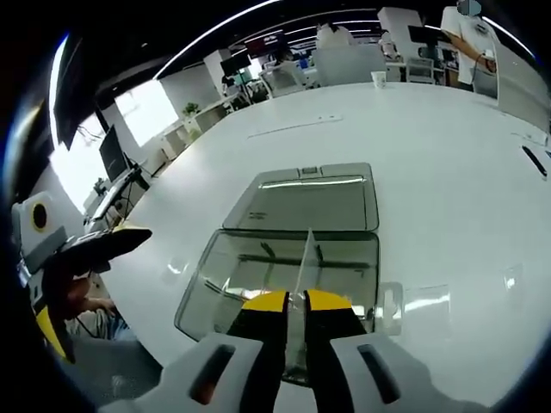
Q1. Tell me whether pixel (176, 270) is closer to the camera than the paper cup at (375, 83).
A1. yes

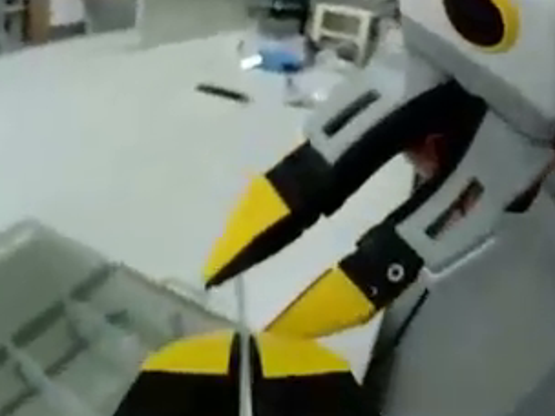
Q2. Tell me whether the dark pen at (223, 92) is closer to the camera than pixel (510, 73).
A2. no

